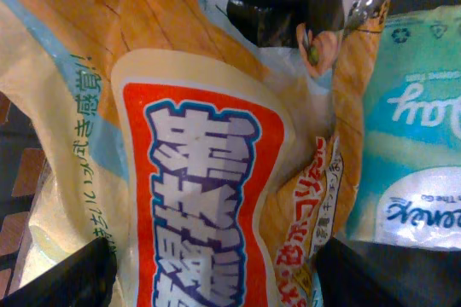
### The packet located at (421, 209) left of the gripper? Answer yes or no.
No

